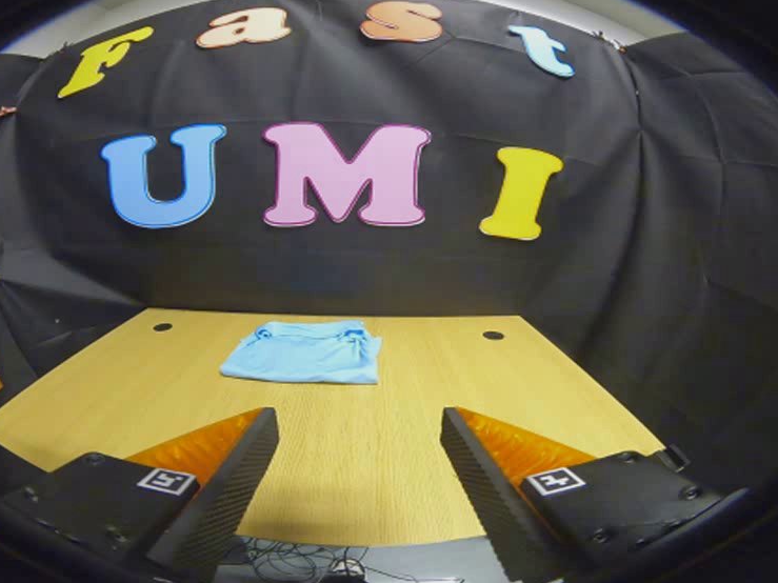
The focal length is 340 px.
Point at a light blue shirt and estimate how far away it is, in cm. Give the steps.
Position in the image: (290, 350)
Endpoints: (235, 349), (378, 352)
Span in pixels = √((378 − 235)² + (352 − 349)²) = 143 px
Physical span ≈ 17.4 cm
Distance = focal length × physical span / span in pixels = 340 × 17.4 / 143 = 41.4 cm
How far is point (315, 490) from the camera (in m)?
0.199
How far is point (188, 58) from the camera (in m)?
0.319
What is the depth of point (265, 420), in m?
0.132
